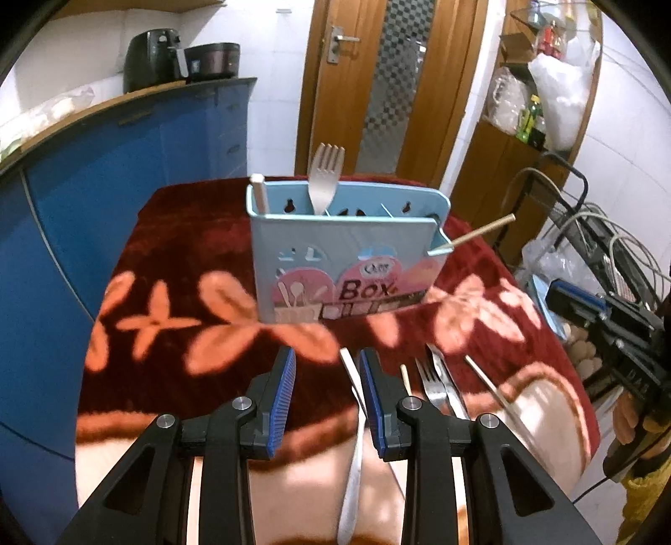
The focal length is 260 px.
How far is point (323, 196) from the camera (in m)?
0.215
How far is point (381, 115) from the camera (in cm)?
100.8
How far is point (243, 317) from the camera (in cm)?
25.5
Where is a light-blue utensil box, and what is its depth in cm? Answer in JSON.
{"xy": [373, 254], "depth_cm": 20.2}
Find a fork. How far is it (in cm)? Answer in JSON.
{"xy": [329, 157], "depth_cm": 19.8}
